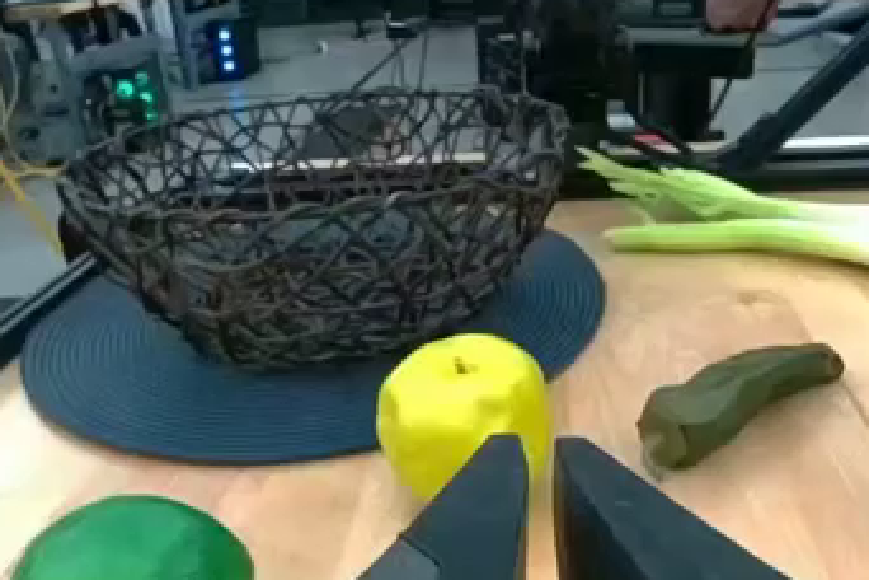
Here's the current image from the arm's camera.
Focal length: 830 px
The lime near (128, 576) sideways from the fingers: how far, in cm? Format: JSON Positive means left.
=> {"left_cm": 10.9}
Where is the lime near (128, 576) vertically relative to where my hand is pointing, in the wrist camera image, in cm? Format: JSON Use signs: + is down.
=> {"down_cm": 9.5}
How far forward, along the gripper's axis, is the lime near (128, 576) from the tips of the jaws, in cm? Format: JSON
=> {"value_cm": 11.0}
